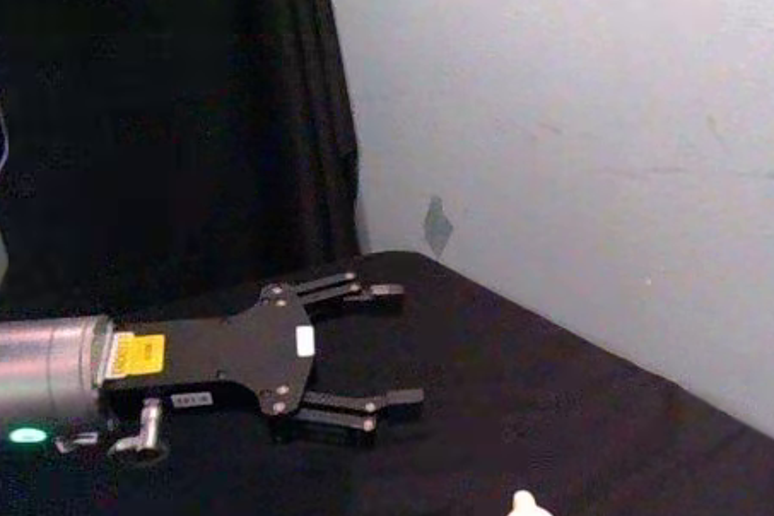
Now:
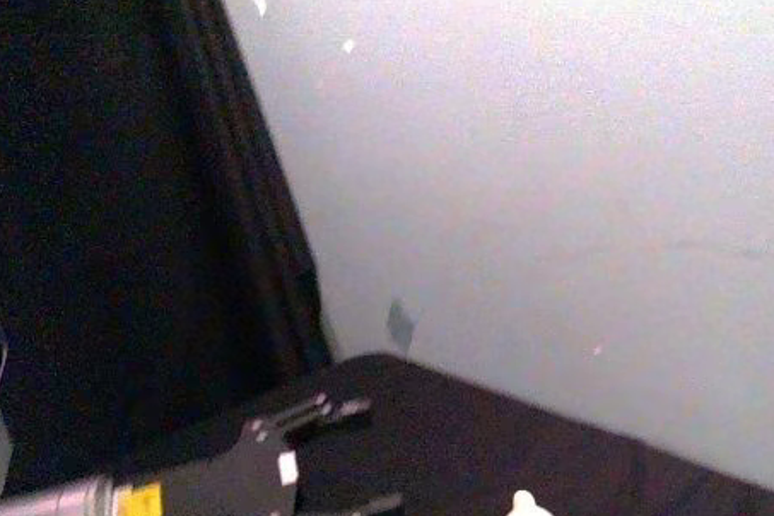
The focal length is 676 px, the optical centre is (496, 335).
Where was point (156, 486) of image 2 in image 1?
[160, 335]
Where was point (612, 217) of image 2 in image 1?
[696, 133]
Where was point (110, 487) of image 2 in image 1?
[110, 329]
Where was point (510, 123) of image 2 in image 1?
[599, 11]
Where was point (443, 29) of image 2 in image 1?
out of view
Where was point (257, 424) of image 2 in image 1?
[277, 291]
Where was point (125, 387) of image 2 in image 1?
[147, 243]
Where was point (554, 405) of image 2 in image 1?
[588, 332]
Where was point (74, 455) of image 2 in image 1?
[88, 304]
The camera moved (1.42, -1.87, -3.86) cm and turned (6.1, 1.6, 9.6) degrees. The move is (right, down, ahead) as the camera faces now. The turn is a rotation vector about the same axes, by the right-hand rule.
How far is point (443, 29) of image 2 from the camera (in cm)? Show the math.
In image 1: out of view, so can't triangulate
Depth ≈ 57.4 cm
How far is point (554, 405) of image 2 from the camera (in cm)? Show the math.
In image 1: (588, 332)
Lens distortion: small
Corrected for the turn = (588, 332) rotated by (-6.1, -1.6, -9.6) degrees = (573, 390)
Disparity in x = 573 - 554 = 19 px
Pixels from centre = 573 - 496 = 77 px
Depth = (focal length · move right - pixels from centre · move ahead) / disparity = (676 · 1.42 - 77 · (-3.86)) / 19 = (959.92 - (-297.22)) / 19 = 1257.14 / 19 = 66.2 cm
